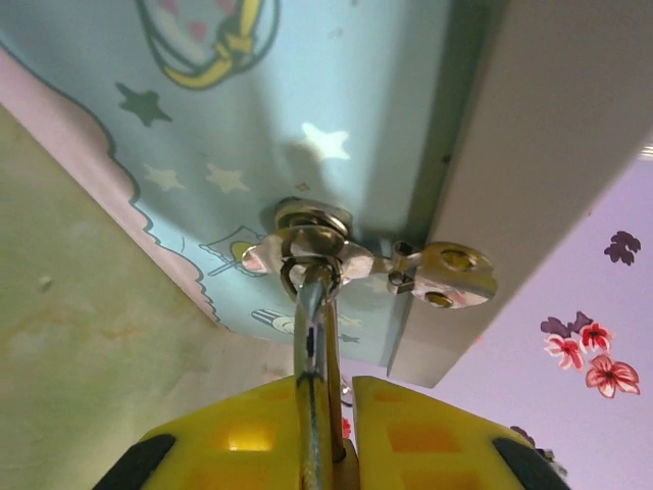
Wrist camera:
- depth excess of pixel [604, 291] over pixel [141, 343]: 0.50m.
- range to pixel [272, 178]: 0.06m.
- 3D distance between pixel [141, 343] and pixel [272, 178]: 0.06m.
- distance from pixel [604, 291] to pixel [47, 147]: 0.71m.
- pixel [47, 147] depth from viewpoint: 0.06m.
